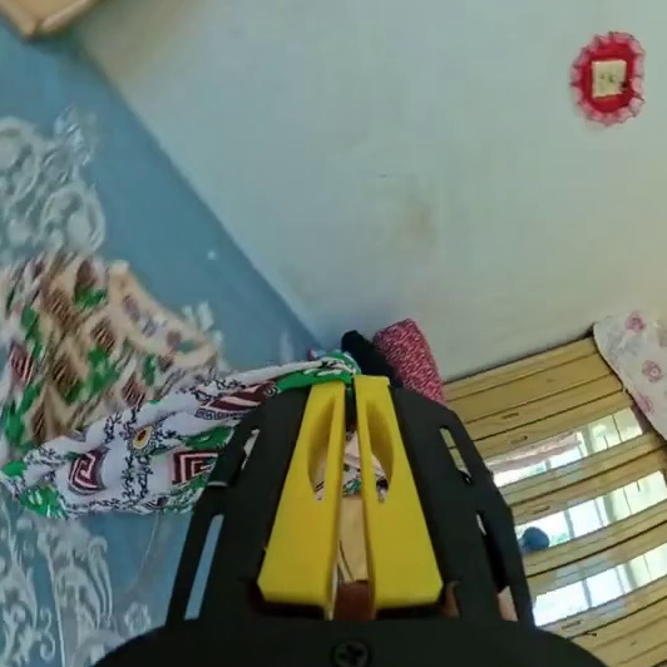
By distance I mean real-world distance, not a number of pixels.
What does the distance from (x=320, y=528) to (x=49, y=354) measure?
0.391m

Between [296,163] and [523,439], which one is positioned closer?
[296,163]

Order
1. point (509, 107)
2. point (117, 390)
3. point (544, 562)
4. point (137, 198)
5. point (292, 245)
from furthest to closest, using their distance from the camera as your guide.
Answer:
point (544, 562) > point (292, 245) > point (509, 107) > point (137, 198) > point (117, 390)

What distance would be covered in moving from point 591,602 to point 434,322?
1465 millimetres

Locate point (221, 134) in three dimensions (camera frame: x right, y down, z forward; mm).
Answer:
(-229, -410, 656)

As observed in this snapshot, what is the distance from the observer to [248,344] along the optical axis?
2.577 ft

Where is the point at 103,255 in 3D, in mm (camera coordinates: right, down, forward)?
(-318, -118, 435)

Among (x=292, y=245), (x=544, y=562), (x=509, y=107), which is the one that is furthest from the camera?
(x=544, y=562)

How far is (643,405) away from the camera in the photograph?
129.6 cm

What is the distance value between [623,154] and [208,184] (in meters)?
1.113

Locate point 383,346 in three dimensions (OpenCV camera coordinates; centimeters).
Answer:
(15.7, 3.9, 112.1)

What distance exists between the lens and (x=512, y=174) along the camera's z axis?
824 millimetres

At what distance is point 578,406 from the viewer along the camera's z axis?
4.770 ft

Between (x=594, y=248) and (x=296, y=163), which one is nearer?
(x=296, y=163)

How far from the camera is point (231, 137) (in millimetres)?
666

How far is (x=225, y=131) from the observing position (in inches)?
25.71

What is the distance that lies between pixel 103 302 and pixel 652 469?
2.114m

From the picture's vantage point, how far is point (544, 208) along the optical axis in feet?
3.023

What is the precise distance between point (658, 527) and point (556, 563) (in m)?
0.565

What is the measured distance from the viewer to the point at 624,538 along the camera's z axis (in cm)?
110.6

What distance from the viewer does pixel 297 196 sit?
810 millimetres

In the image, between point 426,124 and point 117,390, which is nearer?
point 117,390

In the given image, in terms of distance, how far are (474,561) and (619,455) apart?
6.222 feet
